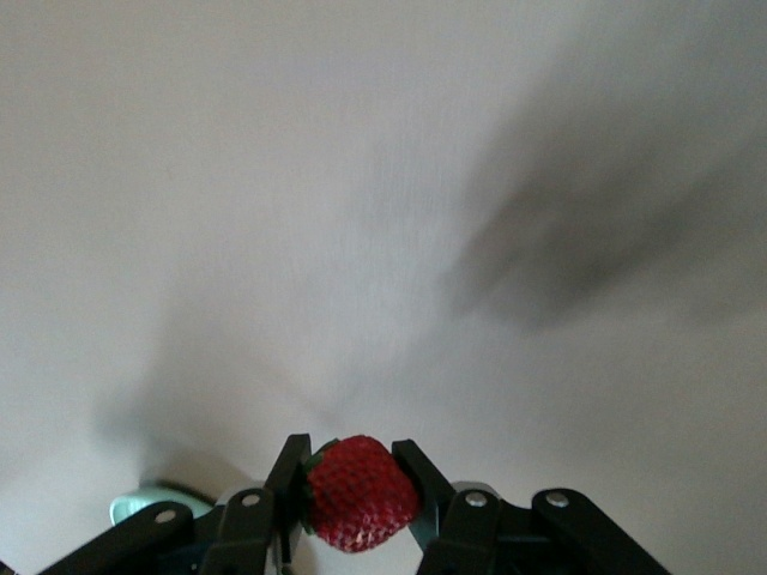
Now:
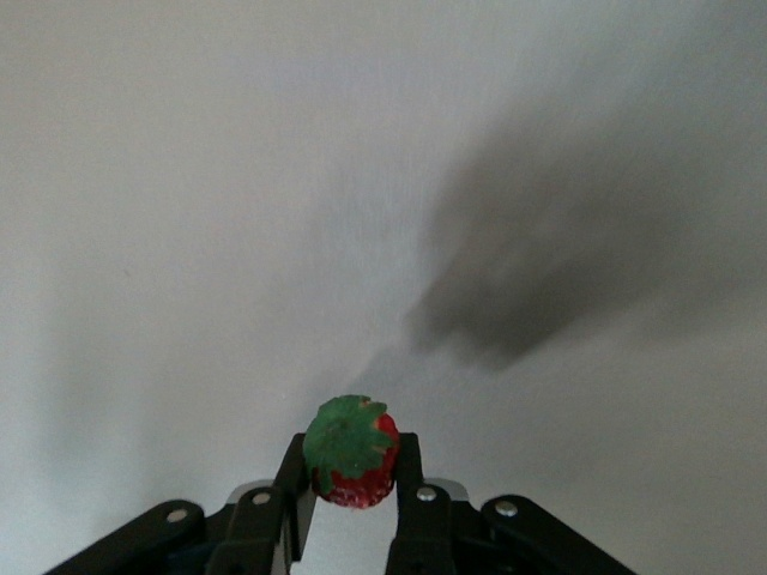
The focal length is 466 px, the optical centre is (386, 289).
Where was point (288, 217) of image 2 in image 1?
[342, 67]
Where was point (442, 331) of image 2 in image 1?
[516, 193]
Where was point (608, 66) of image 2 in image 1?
out of view
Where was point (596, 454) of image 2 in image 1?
[691, 336]
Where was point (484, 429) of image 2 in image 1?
[559, 313]
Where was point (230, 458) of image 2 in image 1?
[275, 367]
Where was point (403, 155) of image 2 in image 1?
out of view
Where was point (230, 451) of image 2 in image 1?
[275, 359]
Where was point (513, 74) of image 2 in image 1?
out of view
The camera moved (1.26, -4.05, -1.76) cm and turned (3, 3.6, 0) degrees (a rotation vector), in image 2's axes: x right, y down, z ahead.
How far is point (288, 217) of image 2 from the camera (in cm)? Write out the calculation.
Match in image 1: (342, 67)
Lens distortion: small
With the camera's turn undone = (342, 67) rotated by (-3, -3.6, 0) degrees = (314, 95)
Disparity in y = 95 - 217 = -122 px
Pixels from centre = 95 - 289 = -194 px
Depth = (focal length * move down - pixels from centre * move ahead) / disparity = (466 * (-4.05) - (-194) * (-1.76)) / (-122) = (-1887.3 - 341.44) / (-122) = -2228.74 / (-122) = 18.3 cm
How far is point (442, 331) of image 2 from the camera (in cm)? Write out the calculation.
Match in image 1: (516, 193)
Lens distortion: small
With the camera's turn undone = (516, 193) rotated by (-3, -3.6, 0) degrees = (484, 219)
Disparity in y = 219 - 331 = -112 px
Pixels from centre = 219 - 289 = -70 px
Depth = (focal length * move down - pixels from centre * move ahead) / disparity = (466 * (-4.05) - (-70) * (-1.76)) / (-112) = (-1887.3 - 123.2) / (-112) = -2010.5 / (-112) = 18.0 cm
